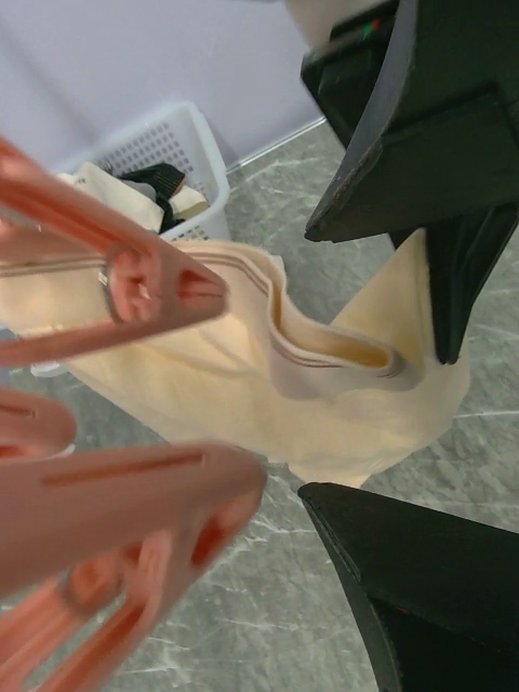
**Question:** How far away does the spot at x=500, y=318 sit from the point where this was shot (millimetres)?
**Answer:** 412

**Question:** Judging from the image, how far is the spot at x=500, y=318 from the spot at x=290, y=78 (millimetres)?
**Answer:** 474

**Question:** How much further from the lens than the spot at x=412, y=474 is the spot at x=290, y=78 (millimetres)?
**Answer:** 250

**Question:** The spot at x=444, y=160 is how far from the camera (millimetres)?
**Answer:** 84

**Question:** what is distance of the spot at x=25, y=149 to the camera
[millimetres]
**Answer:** 605

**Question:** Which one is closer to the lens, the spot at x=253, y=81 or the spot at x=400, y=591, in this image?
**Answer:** spot at x=400, y=591

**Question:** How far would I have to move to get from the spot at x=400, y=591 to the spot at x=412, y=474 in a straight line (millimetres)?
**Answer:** 319

